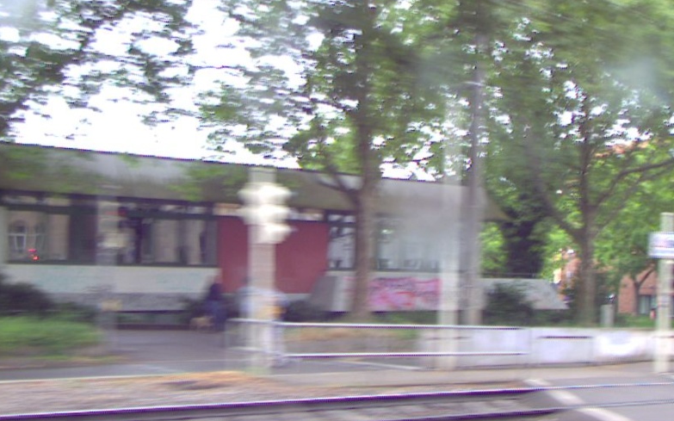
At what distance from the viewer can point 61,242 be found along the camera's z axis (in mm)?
32132

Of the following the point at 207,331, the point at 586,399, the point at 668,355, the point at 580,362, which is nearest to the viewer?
the point at 586,399

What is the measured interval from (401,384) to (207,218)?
1828 cm

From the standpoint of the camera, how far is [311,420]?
8.37 m

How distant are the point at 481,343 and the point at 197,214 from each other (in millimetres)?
15042

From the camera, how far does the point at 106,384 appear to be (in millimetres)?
10061

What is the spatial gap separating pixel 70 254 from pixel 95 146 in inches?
132

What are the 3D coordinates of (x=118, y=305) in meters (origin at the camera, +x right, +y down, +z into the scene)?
(-6.37, 2.60, 24.05)

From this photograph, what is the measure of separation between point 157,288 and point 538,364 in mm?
15538

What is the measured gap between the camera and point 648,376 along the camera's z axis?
14.8 metres

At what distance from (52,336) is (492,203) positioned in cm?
2357

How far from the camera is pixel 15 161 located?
23095mm

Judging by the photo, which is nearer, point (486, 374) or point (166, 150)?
point (486, 374)

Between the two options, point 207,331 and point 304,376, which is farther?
point 207,331

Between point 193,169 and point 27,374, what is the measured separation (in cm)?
1629

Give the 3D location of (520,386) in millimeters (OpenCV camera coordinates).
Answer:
(2864, 2647, 13369)

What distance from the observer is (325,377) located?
11999mm

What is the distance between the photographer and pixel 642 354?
19621mm

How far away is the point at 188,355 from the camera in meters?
15.0

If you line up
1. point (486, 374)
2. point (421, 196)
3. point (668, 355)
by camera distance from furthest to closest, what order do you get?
point (421, 196)
point (668, 355)
point (486, 374)

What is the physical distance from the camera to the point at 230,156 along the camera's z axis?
29.4 meters

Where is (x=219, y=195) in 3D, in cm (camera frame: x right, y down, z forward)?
(-443, -54, 3186)

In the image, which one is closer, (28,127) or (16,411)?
(16,411)
